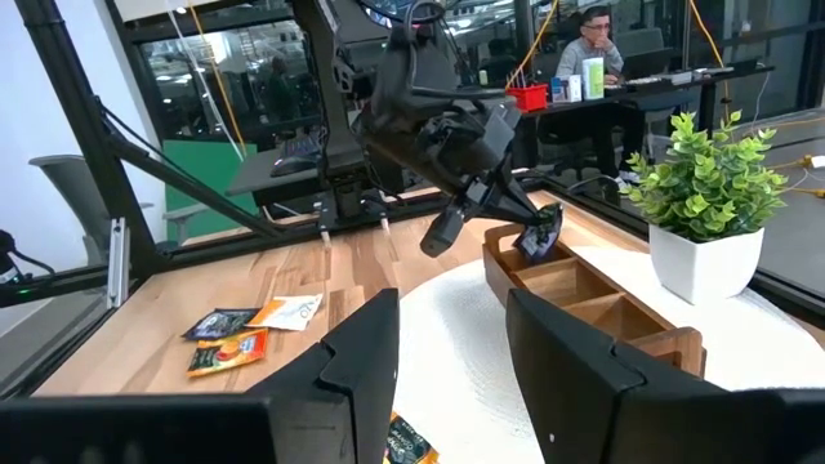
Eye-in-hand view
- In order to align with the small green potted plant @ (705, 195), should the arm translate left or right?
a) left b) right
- b
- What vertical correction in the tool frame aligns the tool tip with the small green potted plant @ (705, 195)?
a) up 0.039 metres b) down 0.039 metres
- b
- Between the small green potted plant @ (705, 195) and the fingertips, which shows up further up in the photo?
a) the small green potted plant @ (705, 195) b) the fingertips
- a
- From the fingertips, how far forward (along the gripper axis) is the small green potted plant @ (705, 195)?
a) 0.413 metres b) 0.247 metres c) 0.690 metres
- b
